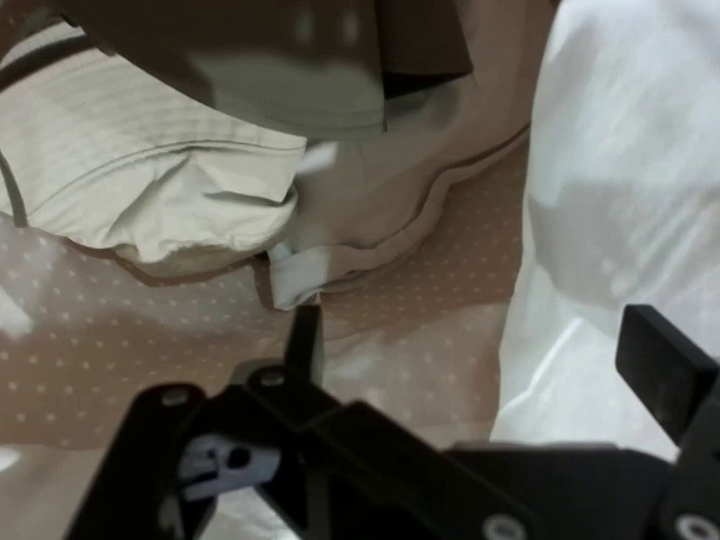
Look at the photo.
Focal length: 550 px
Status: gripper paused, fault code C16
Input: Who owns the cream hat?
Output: Can't tell from the photo.
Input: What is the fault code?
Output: The fault code is C16.
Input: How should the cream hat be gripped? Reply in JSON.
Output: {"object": "cream hat", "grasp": "pinch a fold of the cloth", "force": "gentle", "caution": "avoid catching the fabric underneath"}
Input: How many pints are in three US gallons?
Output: Three US gallons are 24 US pints.
Input: I'd like the distance from the camera to the point at [292, 67]. (Unit: metres)
Output: 0.260 m
Input: Depth to the point at [40, 250], please. (Unit: metres)
Output: 0.340 m
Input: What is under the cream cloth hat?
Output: The cream cloth hat is lying on a brownish fabric with pale dots.
